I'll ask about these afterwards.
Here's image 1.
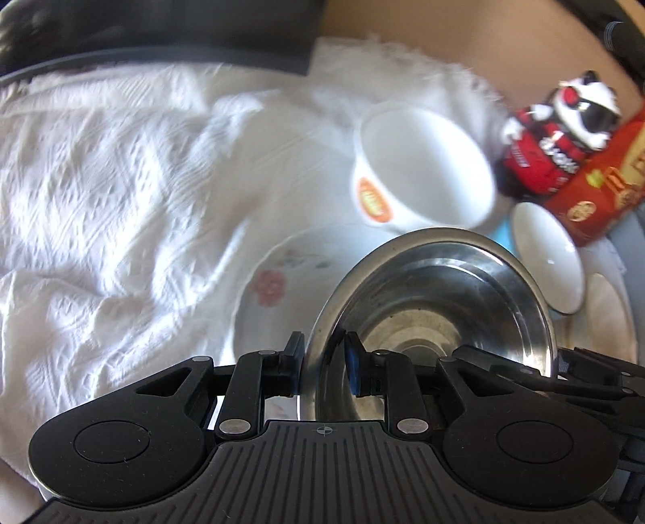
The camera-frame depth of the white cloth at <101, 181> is 21 cm.
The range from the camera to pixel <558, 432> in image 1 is 5 cm.
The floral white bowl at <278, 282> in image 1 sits 23 cm from the camera.
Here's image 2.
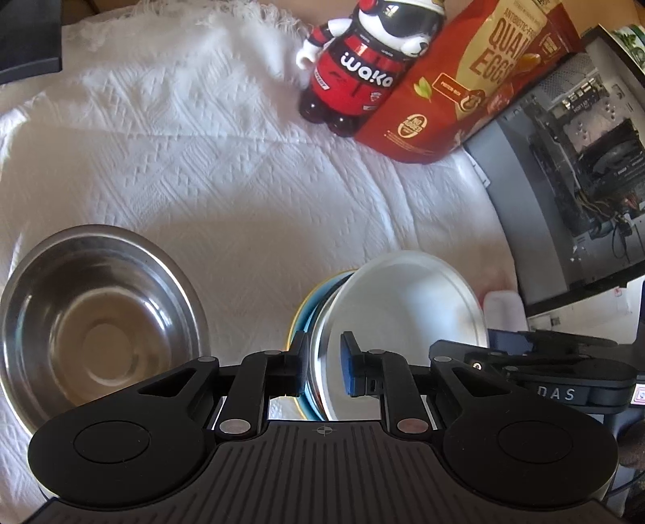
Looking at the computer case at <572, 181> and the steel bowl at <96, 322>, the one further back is the computer case.
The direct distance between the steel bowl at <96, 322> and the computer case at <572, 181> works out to 62 cm.
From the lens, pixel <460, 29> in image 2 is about 21 cm away.
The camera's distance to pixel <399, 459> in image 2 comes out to 5 cm.
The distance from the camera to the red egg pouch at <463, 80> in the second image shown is 27 cm.
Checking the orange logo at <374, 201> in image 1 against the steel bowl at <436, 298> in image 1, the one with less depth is the steel bowl.
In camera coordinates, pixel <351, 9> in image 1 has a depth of 28 cm.
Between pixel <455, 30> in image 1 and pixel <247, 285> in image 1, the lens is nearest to pixel <247, 285> in image 1.
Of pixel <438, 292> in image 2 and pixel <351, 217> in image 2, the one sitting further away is pixel <351, 217> in image 2.
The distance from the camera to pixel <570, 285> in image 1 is 27 cm.
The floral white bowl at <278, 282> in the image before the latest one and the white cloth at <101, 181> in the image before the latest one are 19 cm apart.
